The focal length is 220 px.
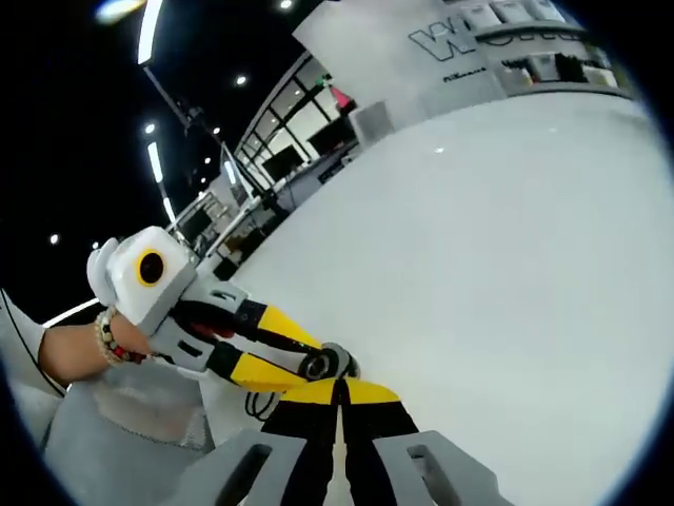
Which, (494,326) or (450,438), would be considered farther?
(494,326)

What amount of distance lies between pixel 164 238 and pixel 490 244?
0.251 m

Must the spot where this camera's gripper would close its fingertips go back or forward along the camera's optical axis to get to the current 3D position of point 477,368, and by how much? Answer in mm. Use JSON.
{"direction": "back", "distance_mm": 32}

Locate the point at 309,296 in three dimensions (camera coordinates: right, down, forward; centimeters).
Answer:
(-3.5, 3.4, 25.2)

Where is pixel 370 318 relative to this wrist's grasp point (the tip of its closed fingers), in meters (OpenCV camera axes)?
(0.020, -0.021, 0.046)

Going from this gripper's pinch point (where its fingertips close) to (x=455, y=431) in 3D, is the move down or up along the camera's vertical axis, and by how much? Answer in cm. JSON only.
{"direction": "down", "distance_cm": 1.8}

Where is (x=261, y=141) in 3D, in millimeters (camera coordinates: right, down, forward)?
(-1613, -2587, 3858)

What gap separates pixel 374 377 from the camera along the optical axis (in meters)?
0.129

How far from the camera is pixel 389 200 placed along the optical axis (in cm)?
32.5

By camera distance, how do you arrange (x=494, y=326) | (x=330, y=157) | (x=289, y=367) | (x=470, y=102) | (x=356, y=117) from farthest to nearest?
(x=330, y=157)
(x=356, y=117)
(x=470, y=102)
(x=289, y=367)
(x=494, y=326)

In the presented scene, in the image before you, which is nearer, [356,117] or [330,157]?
[356,117]

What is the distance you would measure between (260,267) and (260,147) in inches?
179.63

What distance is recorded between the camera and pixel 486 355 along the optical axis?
0.095 m

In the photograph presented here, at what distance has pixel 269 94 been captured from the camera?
8.938 feet

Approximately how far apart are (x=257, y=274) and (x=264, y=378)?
354 mm

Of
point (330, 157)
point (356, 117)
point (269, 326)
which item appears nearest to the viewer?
point (269, 326)

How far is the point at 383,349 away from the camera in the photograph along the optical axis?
142mm

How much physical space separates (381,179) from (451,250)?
312 mm

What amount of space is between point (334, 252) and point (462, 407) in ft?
0.805

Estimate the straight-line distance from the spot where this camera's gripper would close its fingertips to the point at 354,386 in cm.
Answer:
3.4

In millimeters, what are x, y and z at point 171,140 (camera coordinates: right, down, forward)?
(-2558, -1919, 2225)

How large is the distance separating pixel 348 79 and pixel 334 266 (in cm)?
223.3

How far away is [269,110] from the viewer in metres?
3.152

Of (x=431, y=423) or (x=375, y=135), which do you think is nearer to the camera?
(x=431, y=423)

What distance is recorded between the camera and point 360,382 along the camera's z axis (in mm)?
96

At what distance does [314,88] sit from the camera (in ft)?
8.126

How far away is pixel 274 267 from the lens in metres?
0.410
